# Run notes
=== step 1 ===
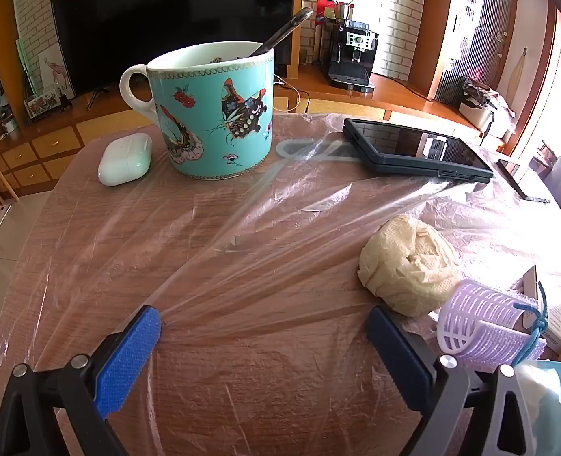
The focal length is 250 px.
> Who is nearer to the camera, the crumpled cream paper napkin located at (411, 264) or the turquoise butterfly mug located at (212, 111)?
the crumpled cream paper napkin
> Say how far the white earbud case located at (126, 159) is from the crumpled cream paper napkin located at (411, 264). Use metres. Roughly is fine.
0.20 meters
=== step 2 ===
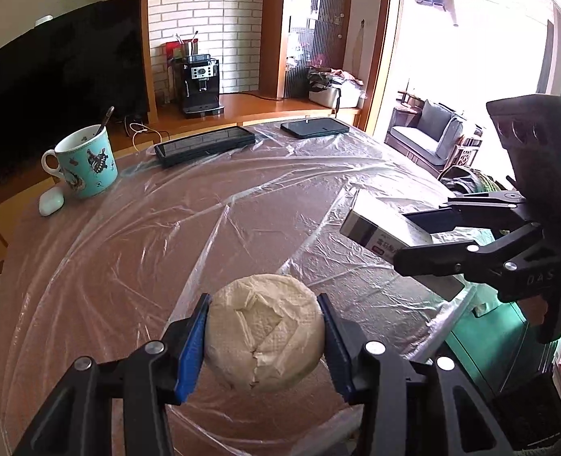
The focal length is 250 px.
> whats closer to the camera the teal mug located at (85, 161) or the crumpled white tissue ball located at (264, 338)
the crumpled white tissue ball
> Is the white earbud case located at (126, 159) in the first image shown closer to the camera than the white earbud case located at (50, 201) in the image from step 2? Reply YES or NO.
YES
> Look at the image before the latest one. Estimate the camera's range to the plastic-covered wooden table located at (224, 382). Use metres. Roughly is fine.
0.09 meters
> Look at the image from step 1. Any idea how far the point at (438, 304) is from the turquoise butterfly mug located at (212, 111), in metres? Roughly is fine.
0.15 meters
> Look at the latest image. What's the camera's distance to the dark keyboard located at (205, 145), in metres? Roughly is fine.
0.35 meters
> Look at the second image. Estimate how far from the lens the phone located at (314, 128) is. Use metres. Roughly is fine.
0.47 meters
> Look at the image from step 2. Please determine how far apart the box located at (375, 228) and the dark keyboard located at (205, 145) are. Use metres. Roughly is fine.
0.30 meters
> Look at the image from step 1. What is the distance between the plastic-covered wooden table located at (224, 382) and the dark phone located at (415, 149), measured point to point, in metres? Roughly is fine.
0.22 meters
